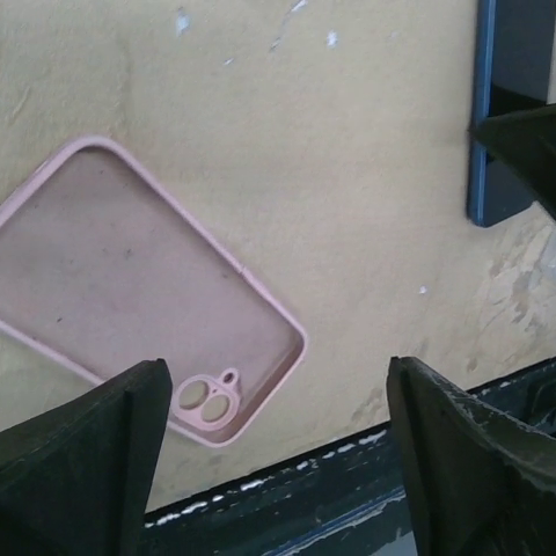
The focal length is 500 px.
Prompt: farther from camera: the pink case at (92,271) or the dark blue phone at (514,22)?
Response: the dark blue phone

Prompt: For my lab report, what is the width of the pink case at (92,271)?
Response: approximately 7.9 cm

Prompt: distance from the pink case at (92,271) to the dark blue phone at (514,22)?
Response: approximately 26.2 cm

